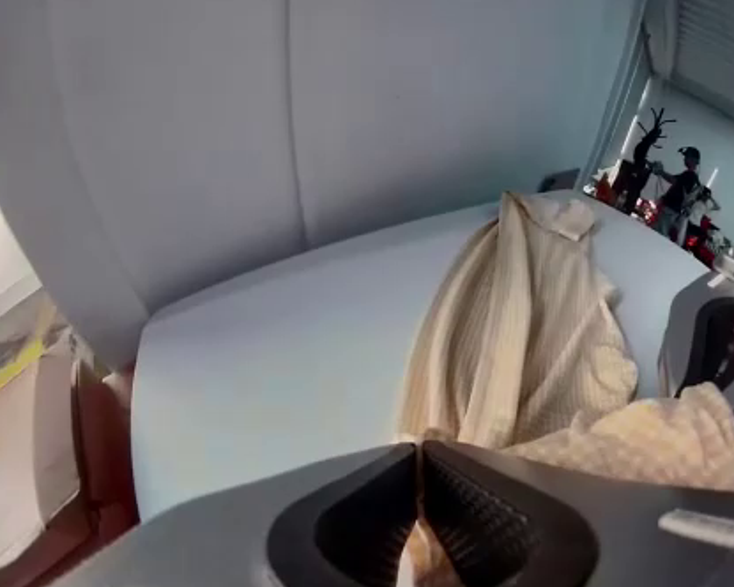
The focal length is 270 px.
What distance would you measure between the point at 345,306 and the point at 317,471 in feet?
0.821

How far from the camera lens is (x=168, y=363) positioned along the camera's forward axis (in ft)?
0.887

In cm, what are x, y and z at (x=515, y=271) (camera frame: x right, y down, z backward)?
(22.5, -3.7, -36.7)

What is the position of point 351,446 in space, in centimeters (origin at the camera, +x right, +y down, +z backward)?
(-1.6, 12.6, -20.2)

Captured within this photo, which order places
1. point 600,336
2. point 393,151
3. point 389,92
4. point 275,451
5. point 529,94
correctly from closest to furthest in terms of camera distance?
point 275,451 < point 600,336 < point 389,92 < point 393,151 < point 529,94

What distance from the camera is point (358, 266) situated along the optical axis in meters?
0.389

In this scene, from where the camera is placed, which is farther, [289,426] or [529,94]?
[529,94]

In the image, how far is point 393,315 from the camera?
31.3 cm

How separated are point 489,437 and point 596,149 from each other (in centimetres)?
197.9

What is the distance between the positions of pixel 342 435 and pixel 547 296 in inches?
12.56

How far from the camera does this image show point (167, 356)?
0.278m

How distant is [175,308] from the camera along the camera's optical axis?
1.103 feet

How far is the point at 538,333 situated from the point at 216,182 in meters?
0.444

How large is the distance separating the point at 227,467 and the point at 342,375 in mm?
132

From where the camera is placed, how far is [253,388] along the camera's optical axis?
24.9 centimetres

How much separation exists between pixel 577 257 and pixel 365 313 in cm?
37.4

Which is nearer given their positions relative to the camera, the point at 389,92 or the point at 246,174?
the point at 246,174

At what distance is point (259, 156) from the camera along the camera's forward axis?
337 millimetres

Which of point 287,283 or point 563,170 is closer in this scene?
point 287,283

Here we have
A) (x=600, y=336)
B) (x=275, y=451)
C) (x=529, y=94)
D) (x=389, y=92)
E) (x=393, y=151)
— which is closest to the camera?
(x=275, y=451)

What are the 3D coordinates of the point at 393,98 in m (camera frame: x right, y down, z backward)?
(0.035, -0.329, -0.398)

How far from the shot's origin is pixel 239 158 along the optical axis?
1.060ft

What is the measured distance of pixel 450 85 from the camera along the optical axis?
43.8 cm
